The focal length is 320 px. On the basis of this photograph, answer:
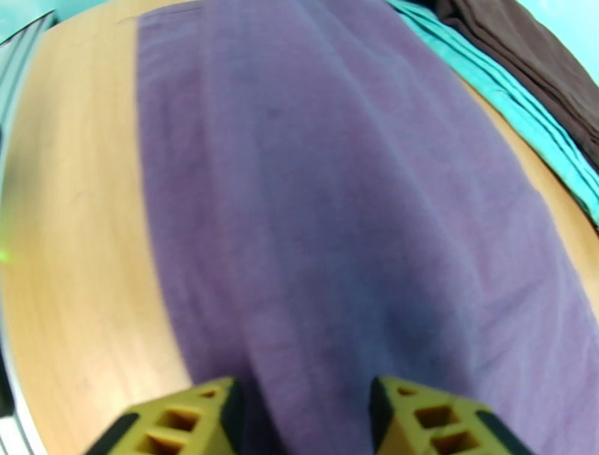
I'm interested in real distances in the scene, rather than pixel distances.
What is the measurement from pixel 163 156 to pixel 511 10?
1.229 feet

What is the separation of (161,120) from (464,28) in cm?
26.0

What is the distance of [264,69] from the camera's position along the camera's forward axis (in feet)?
0.532

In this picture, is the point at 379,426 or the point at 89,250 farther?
the point at 89,250

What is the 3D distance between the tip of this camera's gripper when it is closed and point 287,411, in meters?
0.018

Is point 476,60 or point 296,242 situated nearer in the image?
point 296,242

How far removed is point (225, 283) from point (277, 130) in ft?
0.251

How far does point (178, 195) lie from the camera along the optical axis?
12.9 cm

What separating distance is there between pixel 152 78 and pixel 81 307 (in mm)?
135

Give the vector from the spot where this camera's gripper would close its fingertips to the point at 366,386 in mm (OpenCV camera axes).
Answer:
(20, 8, 18)

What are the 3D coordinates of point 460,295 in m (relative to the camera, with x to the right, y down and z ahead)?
(0.070, 0.027, 0.130)

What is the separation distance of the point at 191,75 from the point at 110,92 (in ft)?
0.179

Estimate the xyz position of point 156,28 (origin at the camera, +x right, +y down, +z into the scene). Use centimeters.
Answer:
(-11.5, -15.7, 17.6)

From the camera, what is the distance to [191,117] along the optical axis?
145 mm

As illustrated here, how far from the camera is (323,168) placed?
14.3cm

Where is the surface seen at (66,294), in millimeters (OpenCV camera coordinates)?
(-107, 26, 105)

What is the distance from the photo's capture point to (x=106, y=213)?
123 millimetres

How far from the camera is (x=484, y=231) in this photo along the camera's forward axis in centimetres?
14.9

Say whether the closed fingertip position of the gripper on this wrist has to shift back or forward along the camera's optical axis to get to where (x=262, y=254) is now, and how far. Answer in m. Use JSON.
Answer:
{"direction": "forward", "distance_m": 0.033}

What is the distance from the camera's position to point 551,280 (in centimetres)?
14.6

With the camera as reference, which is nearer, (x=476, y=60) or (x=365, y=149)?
(x=365, y=149)

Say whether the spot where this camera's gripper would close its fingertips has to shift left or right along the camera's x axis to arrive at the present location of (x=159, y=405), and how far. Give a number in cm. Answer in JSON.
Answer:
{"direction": "left", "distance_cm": 4.1}

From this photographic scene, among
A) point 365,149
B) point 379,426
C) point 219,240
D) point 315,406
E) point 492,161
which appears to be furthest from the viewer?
point 492,161

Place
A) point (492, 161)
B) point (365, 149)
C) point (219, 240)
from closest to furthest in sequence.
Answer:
1. point (219, 240)
2. point (365, 149)
3. point (492, 161)

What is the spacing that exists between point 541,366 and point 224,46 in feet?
0.887

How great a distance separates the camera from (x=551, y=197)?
0.187 meters

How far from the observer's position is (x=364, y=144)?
151 mm
